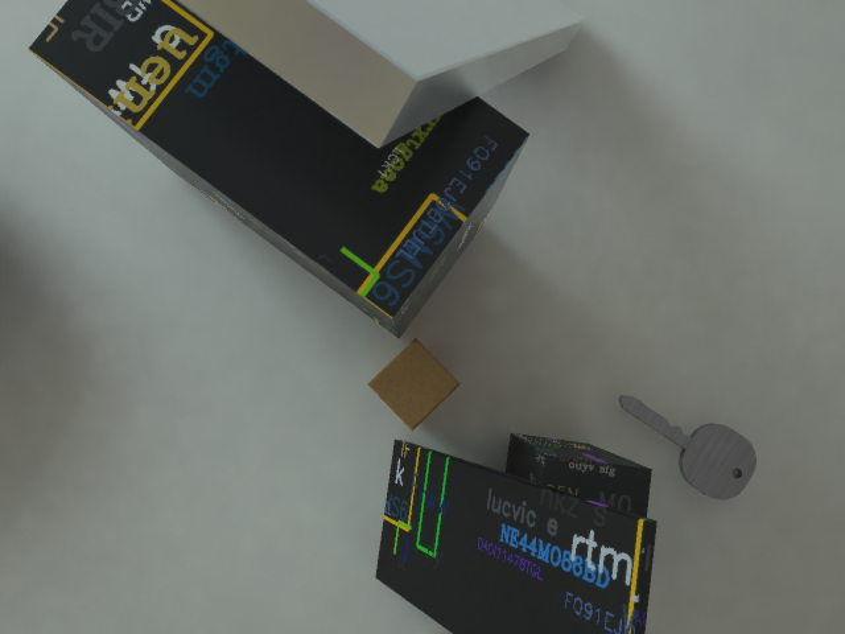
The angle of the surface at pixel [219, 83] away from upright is 90°.
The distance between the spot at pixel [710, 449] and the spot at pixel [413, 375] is 5 inches.
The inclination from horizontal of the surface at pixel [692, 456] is 1°.
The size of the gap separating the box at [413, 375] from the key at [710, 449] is 3 inches.
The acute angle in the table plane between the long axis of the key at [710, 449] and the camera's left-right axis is 34°.
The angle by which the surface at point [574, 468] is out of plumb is 90°.
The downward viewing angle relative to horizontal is 86°.
